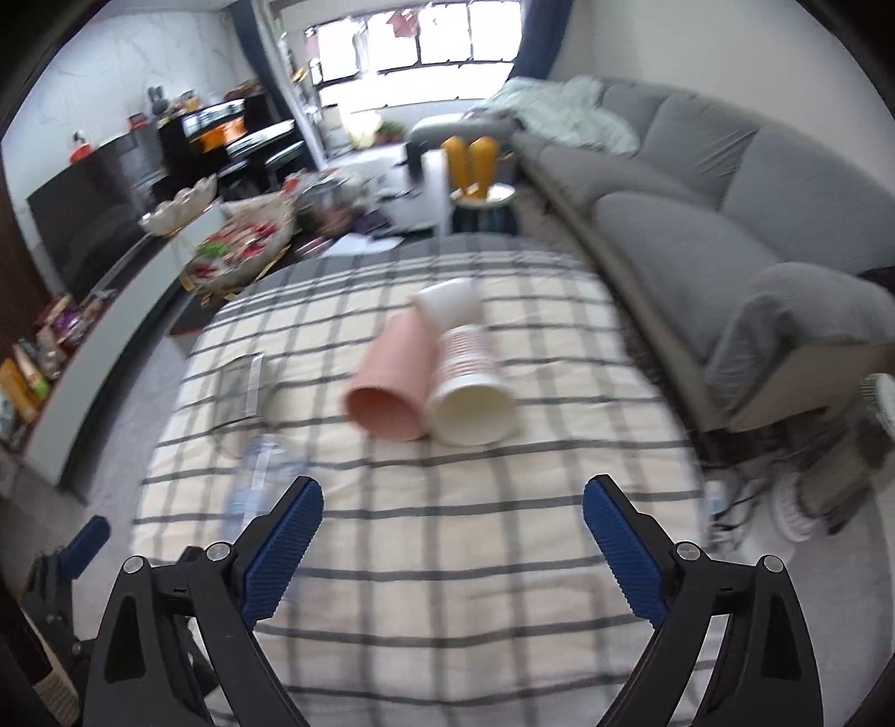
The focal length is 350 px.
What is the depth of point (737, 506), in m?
0.61
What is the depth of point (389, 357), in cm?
27.6
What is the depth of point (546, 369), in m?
0.34
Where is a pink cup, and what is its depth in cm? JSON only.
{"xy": [408, 367], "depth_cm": 27.1}
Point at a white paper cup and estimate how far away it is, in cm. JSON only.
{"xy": [470, 402], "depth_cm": 26.1}
